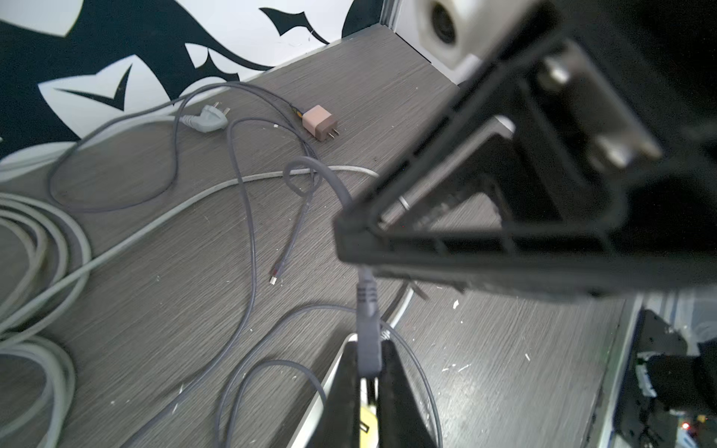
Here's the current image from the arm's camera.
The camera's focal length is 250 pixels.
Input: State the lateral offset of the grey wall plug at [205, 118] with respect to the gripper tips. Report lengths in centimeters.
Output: 23.8cm left
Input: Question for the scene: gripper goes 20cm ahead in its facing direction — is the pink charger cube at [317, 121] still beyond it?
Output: Yes
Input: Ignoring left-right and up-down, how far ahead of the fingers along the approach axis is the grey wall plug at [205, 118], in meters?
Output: 0.331m
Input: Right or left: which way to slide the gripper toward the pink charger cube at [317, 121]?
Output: Left
